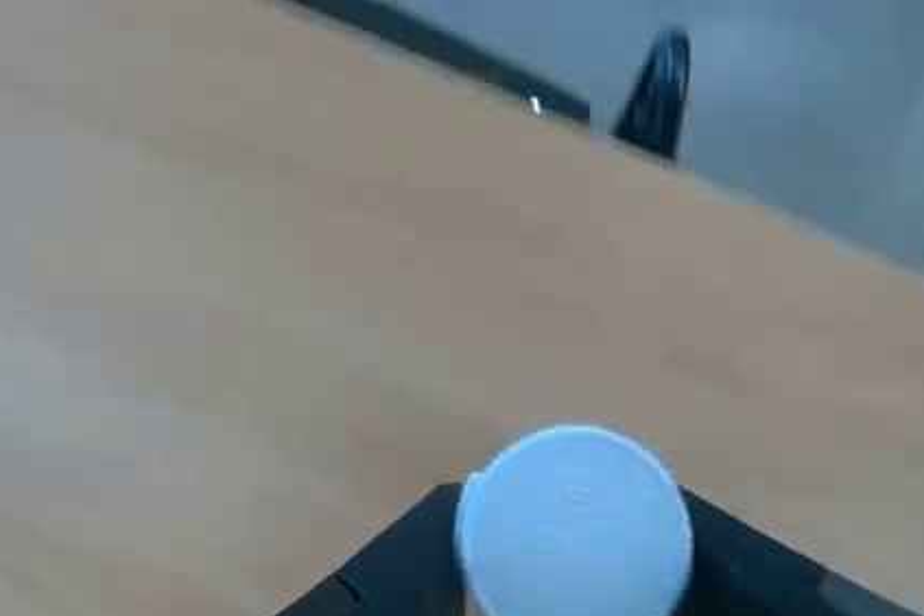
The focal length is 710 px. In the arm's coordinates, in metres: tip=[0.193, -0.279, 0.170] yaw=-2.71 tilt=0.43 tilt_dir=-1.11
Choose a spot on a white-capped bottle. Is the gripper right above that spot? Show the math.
White-capped bottle: at (573, 542)
Where the gripper would land: (566, 510)
Gap right in the picture ≈ 0.000 m
Gap up in the picture ≈ -0.001 m
Picture right, in the arm's axes = (cos(yaw), sin(yaw)) = (cos(-2.71), sin(-2.71)) = (-0.908, -0.418)
Picture up, in the arm's axes = (-sin(yaw), cos(yaw)) = (0.418, -0.908)
Move = gap right · picture right + gap up · picture up = 0.000 · (-0.908, -0.418) + (-0.001) · (0.418, -0.908) = (0.000, 0.001) m
Goal = tip + move = (0.193, -0.279) + (0.000, 0.001) = (0.193, -0.278) m
Length of the move = √(0.000² + 0.001²) = 0.001 m
Lined up (within 0.02 m)? 0.001 < 0.02, so yes
